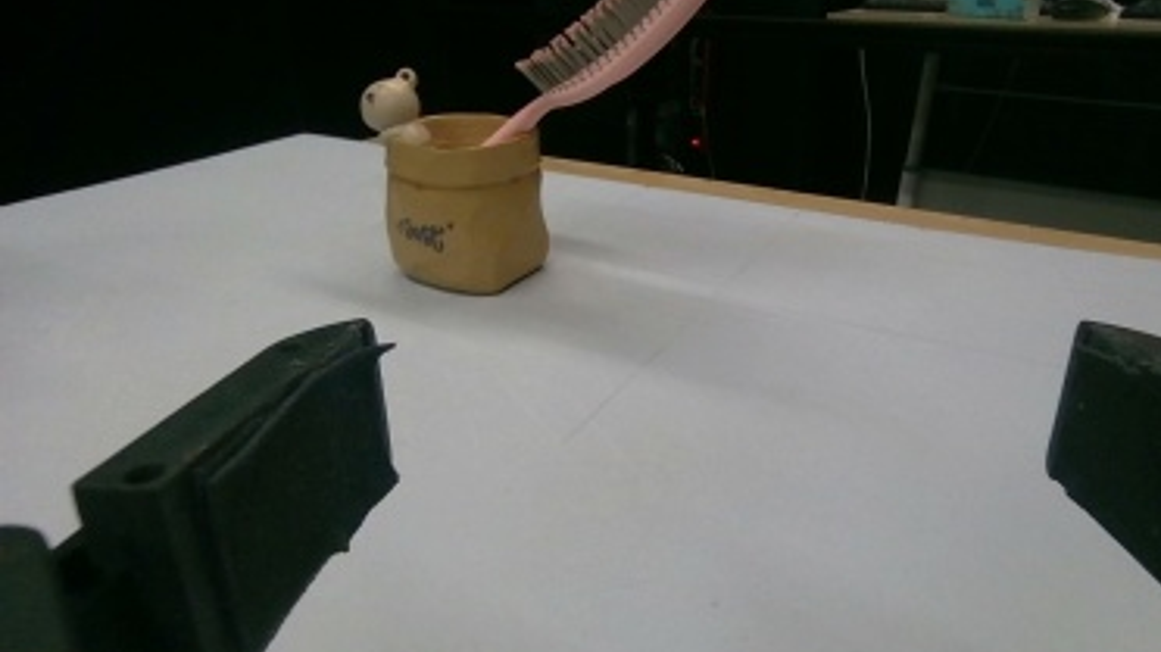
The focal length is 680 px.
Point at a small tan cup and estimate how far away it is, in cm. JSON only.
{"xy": [466, 223], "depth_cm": 32.8}
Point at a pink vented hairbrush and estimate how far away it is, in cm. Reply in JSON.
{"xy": [622, 32], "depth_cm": 30.0}
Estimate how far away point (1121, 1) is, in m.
1.51
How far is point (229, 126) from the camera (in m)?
1.06
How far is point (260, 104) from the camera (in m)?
1.09
